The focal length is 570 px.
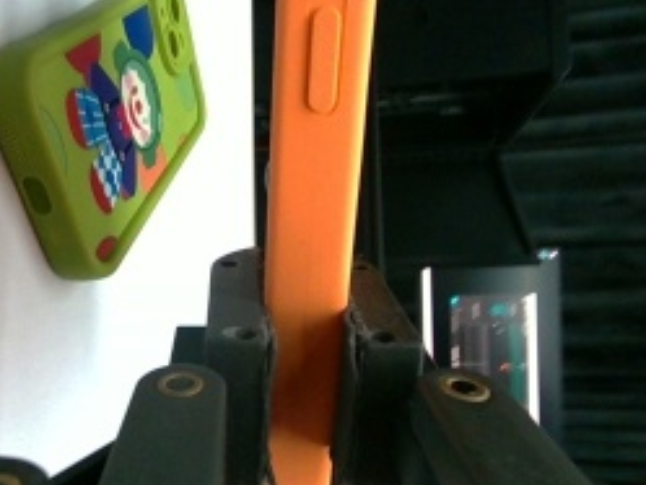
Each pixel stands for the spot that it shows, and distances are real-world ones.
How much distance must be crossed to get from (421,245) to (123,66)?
155.9 cm

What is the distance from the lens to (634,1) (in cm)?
213.0

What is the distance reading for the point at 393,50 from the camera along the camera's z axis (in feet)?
4.896

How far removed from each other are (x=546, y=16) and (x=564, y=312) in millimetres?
1132

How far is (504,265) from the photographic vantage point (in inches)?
65.93

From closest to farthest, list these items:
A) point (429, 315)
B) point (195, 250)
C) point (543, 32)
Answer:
point (195, 250) → point (543, 32) → point (429, 315)

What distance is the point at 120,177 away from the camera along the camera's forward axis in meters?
0.192

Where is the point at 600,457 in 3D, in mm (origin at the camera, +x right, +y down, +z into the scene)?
(995, 786, 2211)

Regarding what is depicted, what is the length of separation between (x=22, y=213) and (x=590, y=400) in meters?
2.365

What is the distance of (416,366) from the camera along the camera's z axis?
0.076 meters

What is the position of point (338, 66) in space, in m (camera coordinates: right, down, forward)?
(0.002, -0.022, 0.072)

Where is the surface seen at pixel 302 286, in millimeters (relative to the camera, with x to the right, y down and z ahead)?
(-3, 6, 80)

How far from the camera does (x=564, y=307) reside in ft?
7.150

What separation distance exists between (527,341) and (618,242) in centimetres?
65.8

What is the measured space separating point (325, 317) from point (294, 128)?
2.7 centimetres

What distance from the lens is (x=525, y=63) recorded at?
1.443 metres

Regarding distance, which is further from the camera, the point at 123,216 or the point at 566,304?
the point at 566,304

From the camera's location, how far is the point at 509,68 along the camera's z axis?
57.04 inches

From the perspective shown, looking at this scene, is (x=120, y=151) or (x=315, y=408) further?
(x=120, y=151)

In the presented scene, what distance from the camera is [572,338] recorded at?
218.4cm

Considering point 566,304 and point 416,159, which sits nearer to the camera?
point 416,159

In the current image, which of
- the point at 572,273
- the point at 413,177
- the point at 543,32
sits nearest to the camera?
the point at 543,32

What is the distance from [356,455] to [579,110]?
230.6cm
